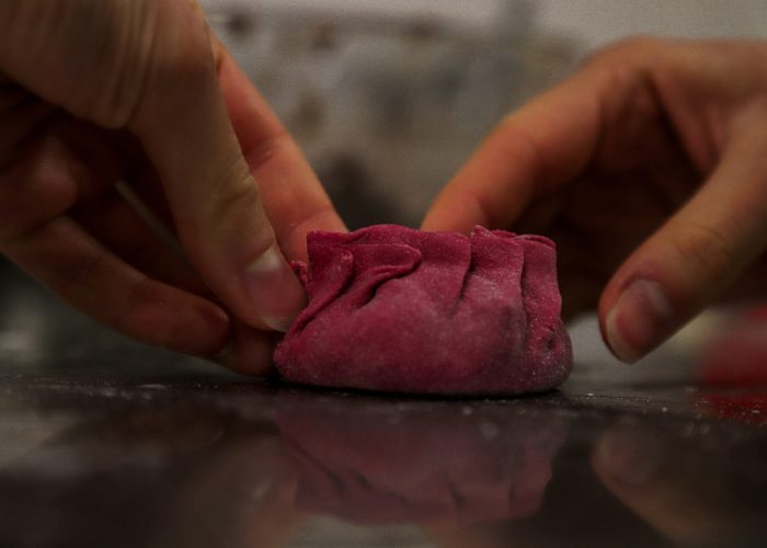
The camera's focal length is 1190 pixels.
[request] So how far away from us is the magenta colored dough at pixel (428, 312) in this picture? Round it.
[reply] 0.24 meters
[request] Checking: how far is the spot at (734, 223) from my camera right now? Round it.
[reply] 0.29 meters
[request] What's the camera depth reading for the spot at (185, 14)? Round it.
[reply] 0.24 meters
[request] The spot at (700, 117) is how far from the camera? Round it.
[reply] 0.35 meters
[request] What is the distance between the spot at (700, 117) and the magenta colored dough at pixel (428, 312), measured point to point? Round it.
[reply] 0.15 meters
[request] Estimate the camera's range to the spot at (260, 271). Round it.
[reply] 0.26 meters
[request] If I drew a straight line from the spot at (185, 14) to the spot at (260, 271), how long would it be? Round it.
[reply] 0.06 meters
